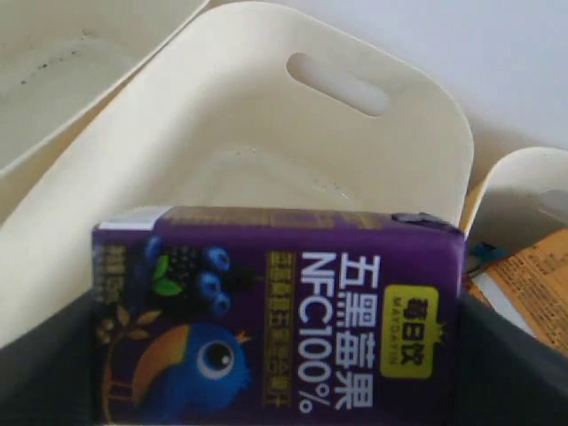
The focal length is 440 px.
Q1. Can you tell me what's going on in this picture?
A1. A purple juice carton with a cartoon bird on it is held up close to the camera, with cream-coloured plastic bins behind it.

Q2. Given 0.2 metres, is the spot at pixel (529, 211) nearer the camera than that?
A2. No

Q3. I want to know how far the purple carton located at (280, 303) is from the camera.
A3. 0.079 metres

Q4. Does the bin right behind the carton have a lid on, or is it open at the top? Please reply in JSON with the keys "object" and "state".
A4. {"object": "bin", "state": "open"}

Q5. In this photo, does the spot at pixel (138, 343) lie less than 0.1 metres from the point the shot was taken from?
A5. Yes

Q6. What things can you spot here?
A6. I can see a purple drink carton, some cream plastic bins and something orange with printing on it.

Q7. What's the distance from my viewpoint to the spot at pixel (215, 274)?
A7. 0.079 metres

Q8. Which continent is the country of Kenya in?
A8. Kenya is in Africa.

